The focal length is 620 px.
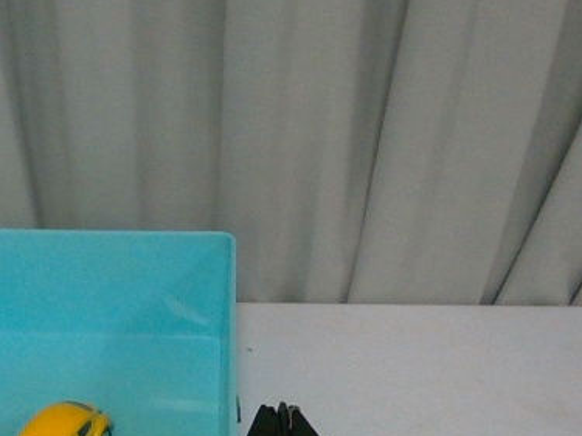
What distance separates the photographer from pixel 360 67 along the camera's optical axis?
0.509 m

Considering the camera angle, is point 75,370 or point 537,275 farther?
point 537,275

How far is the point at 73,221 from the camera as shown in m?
0.544

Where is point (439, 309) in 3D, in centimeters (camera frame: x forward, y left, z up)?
(62.9, -14.6, -9.1)

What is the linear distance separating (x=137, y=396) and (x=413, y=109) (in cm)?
31.3

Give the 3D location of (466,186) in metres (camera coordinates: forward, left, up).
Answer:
(0.556, -0.147, 0.025)

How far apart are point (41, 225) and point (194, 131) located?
0.170 m

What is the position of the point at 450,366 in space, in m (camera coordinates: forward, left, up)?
(0.547, -0.137, -0.129)

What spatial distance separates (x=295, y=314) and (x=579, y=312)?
0.288m

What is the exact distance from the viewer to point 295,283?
1.977 feet

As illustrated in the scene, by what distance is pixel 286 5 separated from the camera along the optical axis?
1.550 ft

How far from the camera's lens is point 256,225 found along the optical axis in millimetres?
564

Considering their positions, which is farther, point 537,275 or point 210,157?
point 537,275

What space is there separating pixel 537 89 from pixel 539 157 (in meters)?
0.070

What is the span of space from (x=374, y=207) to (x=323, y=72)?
12.6 cm

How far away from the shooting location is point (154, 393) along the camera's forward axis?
47.1 cm

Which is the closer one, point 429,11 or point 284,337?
point 429,11

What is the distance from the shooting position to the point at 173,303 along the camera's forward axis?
525 millimetres

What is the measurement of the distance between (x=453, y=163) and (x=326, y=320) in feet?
0.591

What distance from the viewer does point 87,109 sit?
0.493 meters

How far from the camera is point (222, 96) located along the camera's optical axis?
0.511 metres
